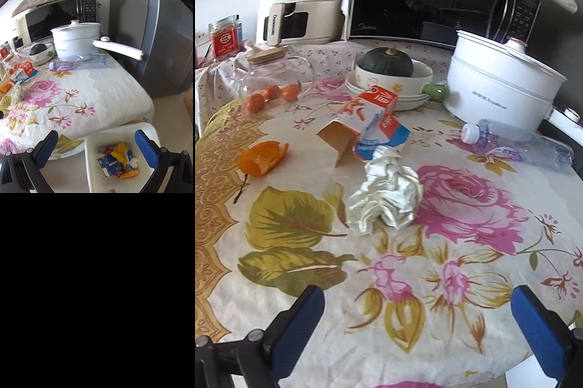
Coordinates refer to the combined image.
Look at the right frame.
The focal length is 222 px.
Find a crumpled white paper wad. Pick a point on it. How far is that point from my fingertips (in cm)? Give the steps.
Where the fingertips would meet: at (416, 282), depth ≈ 13.1 cm
Crumpled white paper wad: at (387, 194), depth ≈ 20.1 cm
Forward = object depth - fingertip depth = 20.1 - 13.1 = 7.0 cm
Right of the fingertips ≈ -2.7 cm
Down from the fingertips ≈ -6.2 cm
Distance = √(forward² + right² + down²) = √(7.0² + (-2.7)² + (-6.2)²) = 9.7 cm
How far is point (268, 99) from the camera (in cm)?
33.7
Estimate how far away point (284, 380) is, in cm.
11.7
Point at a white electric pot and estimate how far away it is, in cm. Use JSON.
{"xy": [502, 92], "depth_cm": 29.7}
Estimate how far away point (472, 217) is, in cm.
25.1
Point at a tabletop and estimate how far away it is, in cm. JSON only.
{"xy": [553, 229], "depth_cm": 26.9}
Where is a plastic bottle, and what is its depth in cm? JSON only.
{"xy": [517, 144], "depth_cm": 31.3}
